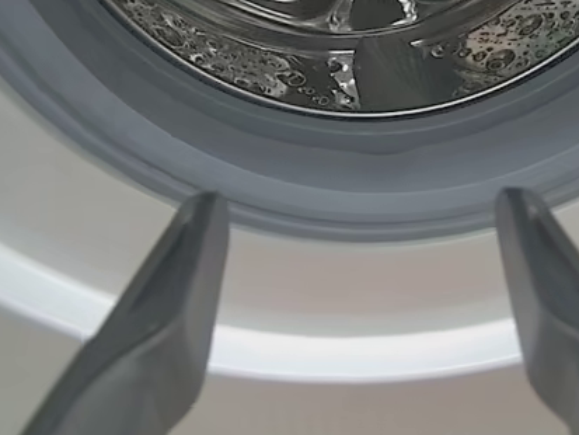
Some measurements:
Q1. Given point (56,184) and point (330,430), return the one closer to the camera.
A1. point (56,184)

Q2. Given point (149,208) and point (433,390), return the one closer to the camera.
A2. point (149,208)

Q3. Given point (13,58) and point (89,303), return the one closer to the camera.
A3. point (13,58)

